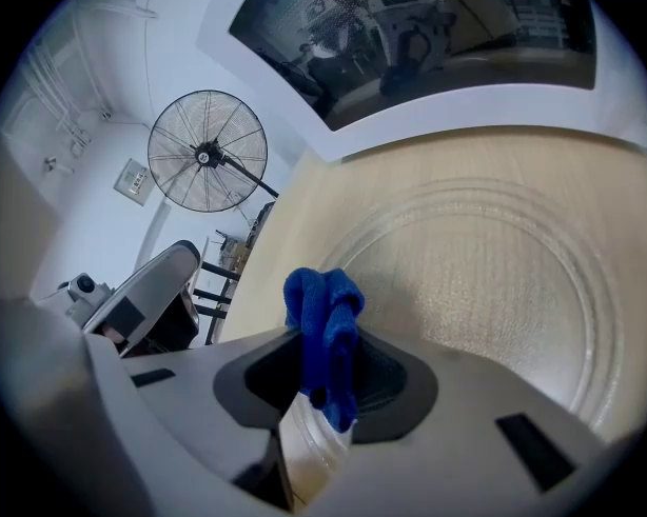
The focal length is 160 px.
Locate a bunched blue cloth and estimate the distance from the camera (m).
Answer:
[324, 322], 0.098 m

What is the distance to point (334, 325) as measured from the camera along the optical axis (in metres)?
0.089

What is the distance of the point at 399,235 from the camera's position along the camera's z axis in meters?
0.121

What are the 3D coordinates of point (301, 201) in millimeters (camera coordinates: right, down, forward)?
(-37, -96, 258)

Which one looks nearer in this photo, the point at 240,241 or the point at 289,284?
the point at 289,284

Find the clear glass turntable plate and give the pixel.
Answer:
(484,280)

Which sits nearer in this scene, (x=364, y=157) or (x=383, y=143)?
(x=383, y=143)

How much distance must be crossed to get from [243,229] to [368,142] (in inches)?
101.11

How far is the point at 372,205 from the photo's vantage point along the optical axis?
15.3 centimetres

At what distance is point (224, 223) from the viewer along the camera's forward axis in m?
2.190

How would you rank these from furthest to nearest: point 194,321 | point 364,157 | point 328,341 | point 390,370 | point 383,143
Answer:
point 364,157
point 383,143
point 194,321
point 328,341
point 390,370

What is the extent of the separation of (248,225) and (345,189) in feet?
8.311

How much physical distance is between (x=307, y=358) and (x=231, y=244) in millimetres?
2510

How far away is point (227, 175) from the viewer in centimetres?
102.2

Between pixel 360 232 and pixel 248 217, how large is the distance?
2589 millimetres

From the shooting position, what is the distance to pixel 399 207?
0.426 ft

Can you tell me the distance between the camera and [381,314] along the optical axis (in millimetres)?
108

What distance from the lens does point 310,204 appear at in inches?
9.26

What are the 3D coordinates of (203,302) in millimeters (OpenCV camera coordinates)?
(-1726, 650, 1970)
